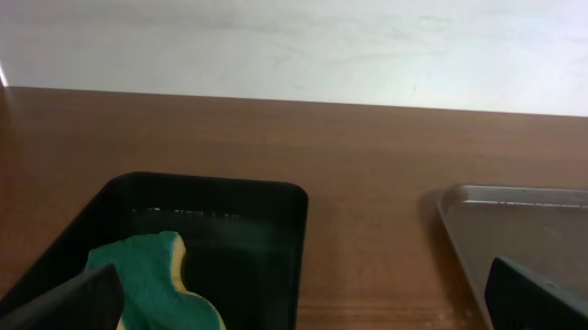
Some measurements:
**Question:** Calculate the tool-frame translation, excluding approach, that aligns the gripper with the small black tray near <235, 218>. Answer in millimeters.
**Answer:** 70 to the left; 149 down

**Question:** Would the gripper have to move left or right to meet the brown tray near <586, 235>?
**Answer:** right

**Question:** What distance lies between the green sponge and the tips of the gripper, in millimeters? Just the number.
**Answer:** 179

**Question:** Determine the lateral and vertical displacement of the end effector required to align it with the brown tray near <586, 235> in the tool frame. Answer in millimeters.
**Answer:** 278 to the right; 165 down

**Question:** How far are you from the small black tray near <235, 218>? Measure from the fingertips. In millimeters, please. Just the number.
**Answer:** 281

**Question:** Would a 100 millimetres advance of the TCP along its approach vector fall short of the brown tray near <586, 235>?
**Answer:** Yep

